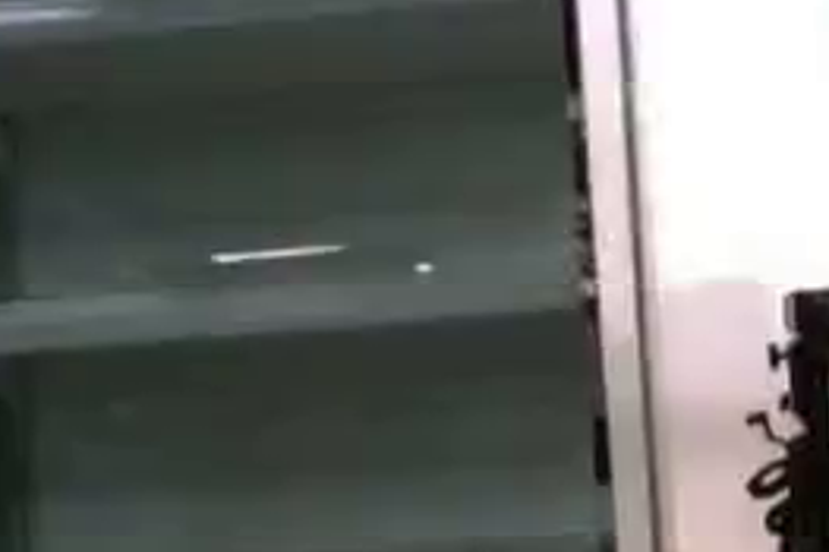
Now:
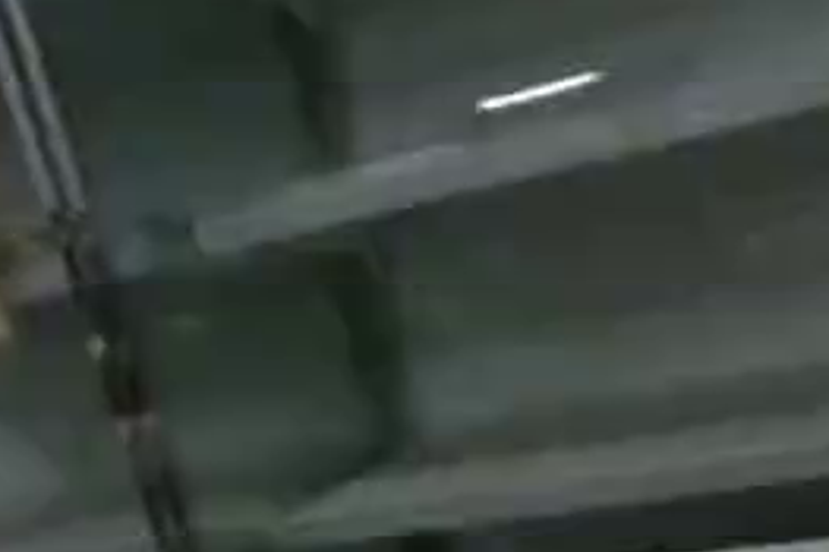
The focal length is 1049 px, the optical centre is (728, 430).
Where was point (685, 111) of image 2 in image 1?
[336, 304]
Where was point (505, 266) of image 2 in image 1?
[158, 422]
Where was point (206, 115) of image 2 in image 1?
out of view
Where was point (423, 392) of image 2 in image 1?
[46, 540]
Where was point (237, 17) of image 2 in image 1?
out of view
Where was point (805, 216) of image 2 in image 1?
[461, 410]
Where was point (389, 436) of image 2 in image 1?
out of view
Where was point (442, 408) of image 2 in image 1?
out of view
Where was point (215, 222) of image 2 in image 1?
out of view
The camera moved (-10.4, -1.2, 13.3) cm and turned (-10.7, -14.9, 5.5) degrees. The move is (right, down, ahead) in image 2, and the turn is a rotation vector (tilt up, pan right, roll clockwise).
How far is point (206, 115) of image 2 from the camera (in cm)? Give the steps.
Match in image 1: out of view, so can't triangulate
Depth by eye ≈ 130.4 cm
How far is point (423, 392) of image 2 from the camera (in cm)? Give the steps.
Match in image 1: (46, 540)
Lens distortion: too large to triangulate
Depth by eye ≈ 158.6 cm
